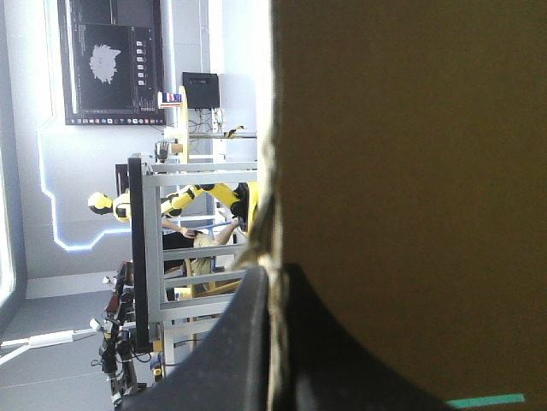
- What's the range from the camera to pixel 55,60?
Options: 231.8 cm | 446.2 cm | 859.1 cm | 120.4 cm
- 446.2 cm
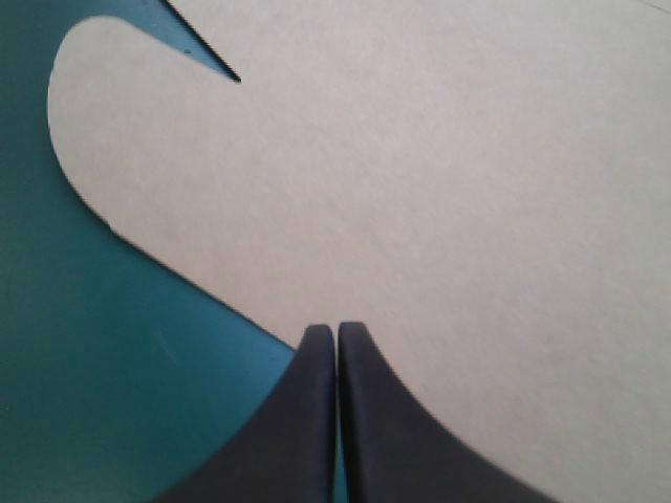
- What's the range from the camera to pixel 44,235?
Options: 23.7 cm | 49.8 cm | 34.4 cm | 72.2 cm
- 23.7 cm
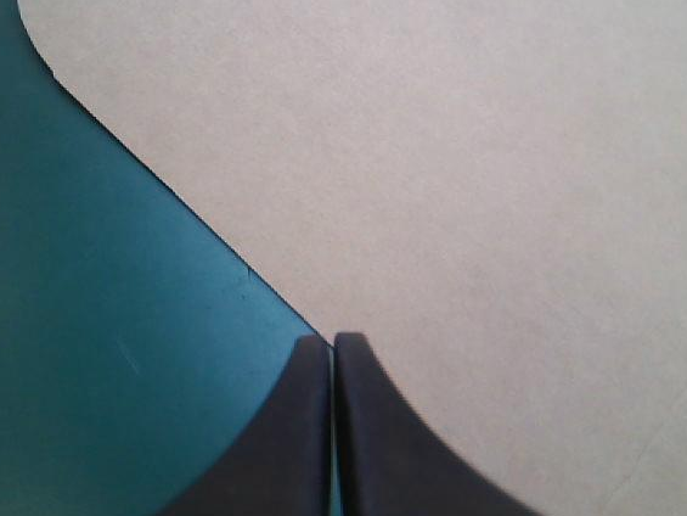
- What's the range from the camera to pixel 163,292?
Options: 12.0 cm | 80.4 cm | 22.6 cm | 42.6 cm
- 22.6 cm
